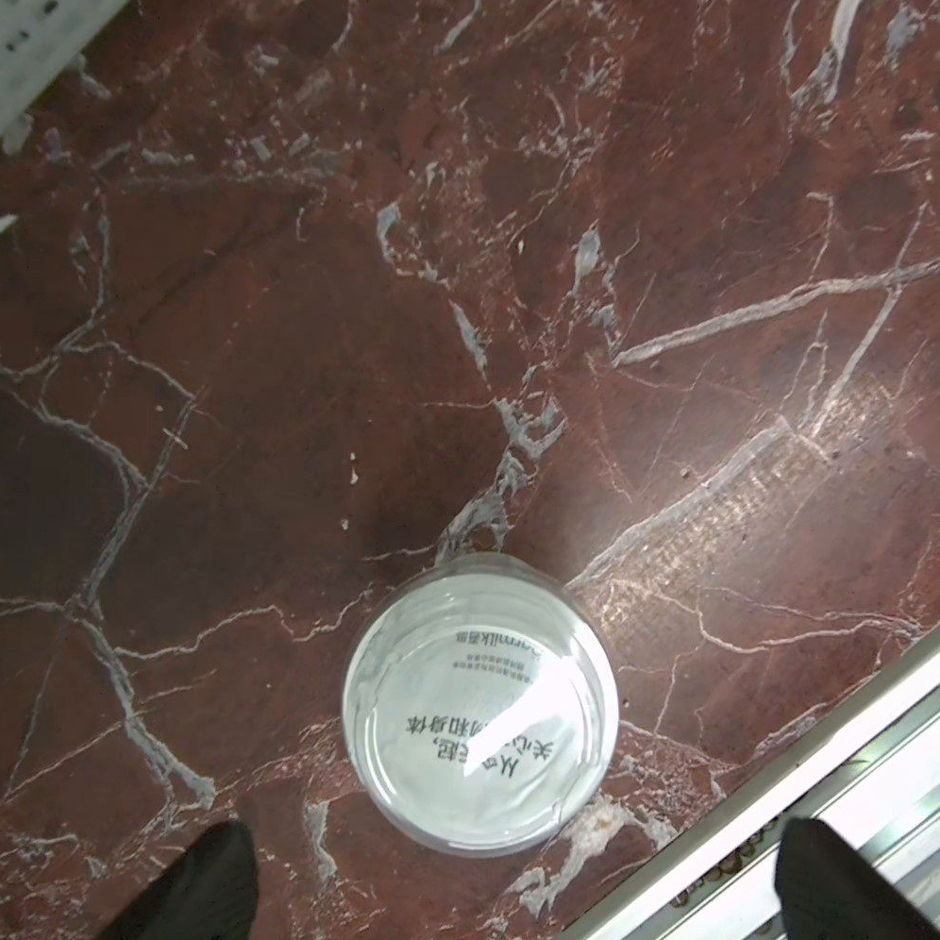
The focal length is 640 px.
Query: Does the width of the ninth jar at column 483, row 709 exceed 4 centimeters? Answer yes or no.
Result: yes
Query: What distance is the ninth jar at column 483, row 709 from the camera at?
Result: about 16.7 centimeters
